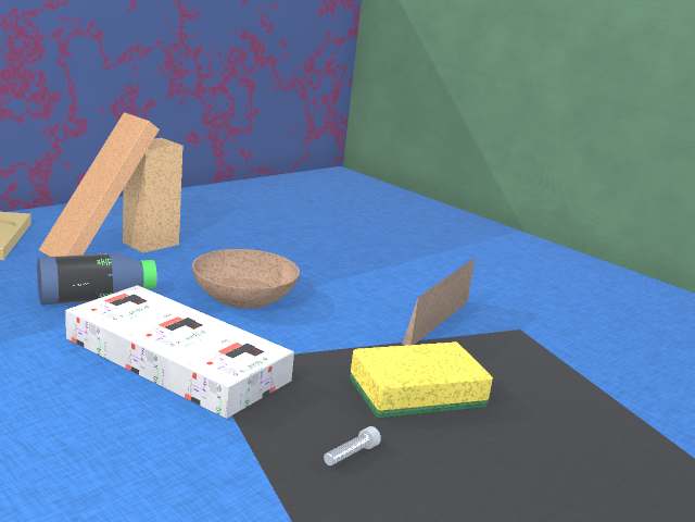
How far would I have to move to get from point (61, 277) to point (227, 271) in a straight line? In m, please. 0.189 m
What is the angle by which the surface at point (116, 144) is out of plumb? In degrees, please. 37 deg
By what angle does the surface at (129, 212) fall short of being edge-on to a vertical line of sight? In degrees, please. 0 deg
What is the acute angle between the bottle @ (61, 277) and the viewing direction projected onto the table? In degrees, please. 63 deg
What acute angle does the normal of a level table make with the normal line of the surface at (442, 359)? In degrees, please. 0 deg
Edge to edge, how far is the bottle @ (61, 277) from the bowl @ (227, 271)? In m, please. 0.038 m
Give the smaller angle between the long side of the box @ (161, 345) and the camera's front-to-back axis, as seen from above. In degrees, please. 59 deg
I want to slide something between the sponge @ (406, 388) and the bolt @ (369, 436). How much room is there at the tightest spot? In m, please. 0.035 m
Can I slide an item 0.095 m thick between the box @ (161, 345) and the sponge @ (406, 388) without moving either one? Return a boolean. False
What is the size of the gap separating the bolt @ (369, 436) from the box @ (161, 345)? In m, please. 0.093 m
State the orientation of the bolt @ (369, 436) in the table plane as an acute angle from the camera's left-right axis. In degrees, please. 48 deg
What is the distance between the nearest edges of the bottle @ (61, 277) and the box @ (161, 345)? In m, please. 0.018 m
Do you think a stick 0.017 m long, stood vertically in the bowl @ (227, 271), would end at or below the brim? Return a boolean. True
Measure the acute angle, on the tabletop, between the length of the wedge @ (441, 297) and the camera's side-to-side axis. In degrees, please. 60 deg
